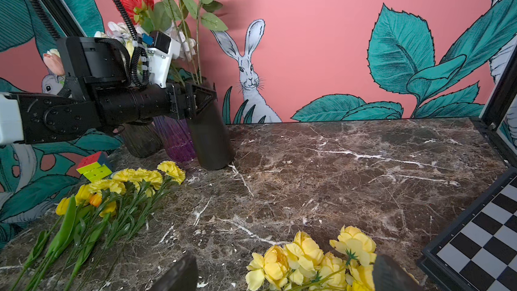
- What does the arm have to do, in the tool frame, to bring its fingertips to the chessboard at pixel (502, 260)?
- Right by 290 mm; down by 159 mm; forward by 120 mm
